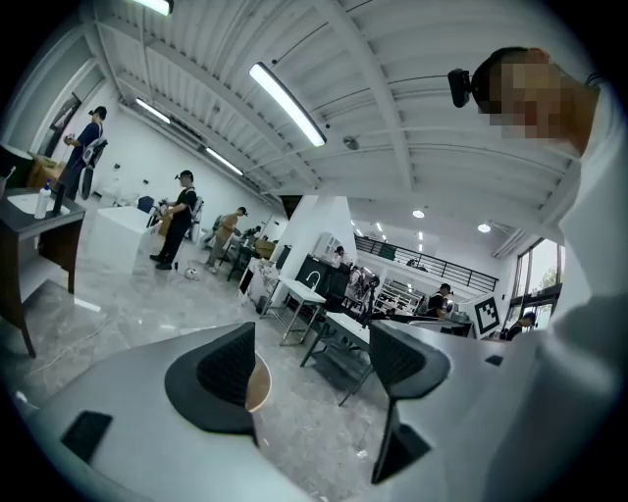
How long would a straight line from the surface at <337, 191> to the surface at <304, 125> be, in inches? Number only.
59.9
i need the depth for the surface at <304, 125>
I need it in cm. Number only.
145.3
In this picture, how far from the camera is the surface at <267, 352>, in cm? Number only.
157.4
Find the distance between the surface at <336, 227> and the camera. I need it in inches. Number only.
185.7
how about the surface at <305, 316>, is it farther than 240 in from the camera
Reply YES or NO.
NO.
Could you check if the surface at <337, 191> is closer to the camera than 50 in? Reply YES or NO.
NO.
